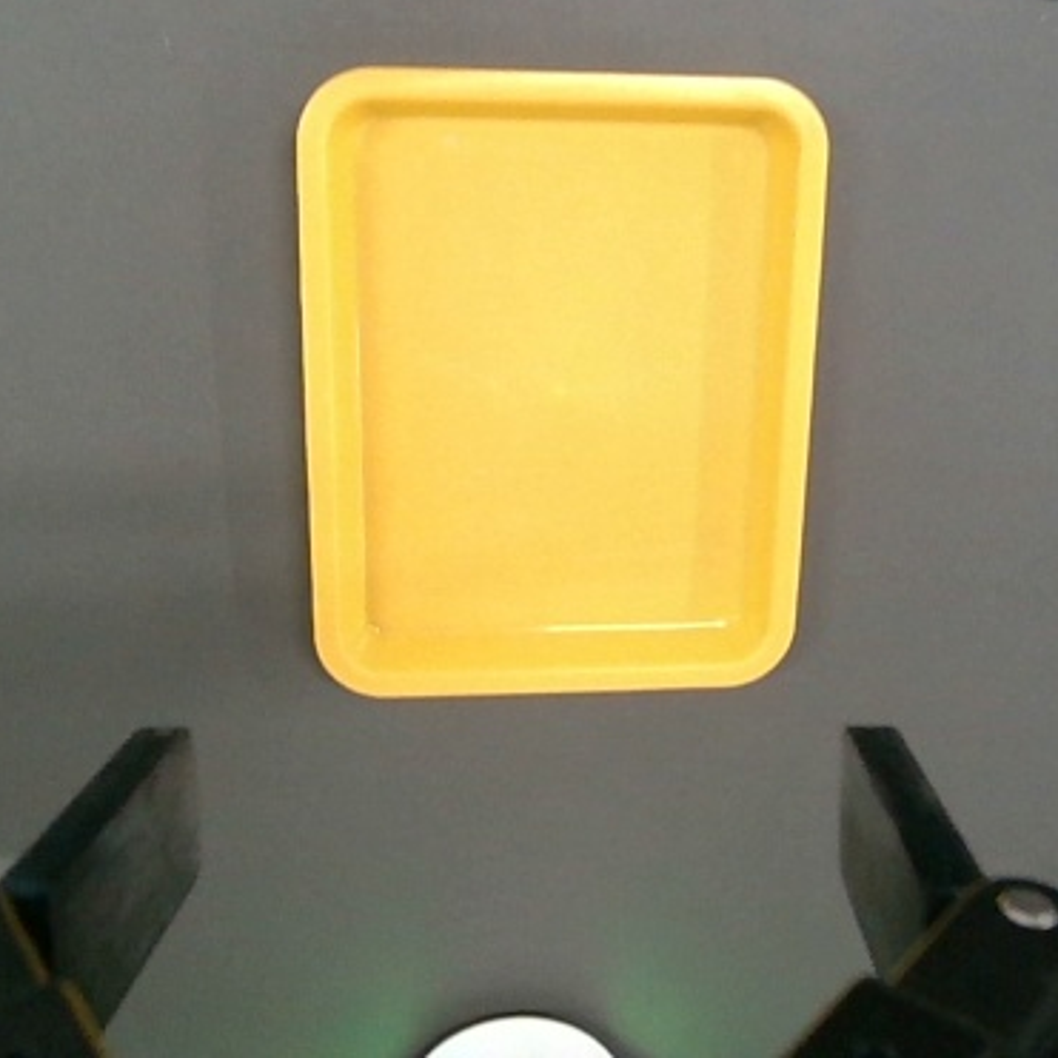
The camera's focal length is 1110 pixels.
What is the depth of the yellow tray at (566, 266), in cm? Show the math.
True size ≈ 33.4 cm
Opposite edges: (561, 75), (561, 688)
Size in the image = 688 − 75 = 613 px
Depth = focal length × true size ÷ size in the image = 1110 × 33.4 ÷ 613 = 60.5 cm
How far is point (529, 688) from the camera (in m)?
0.62
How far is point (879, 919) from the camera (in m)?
0.13
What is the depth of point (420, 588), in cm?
62.6
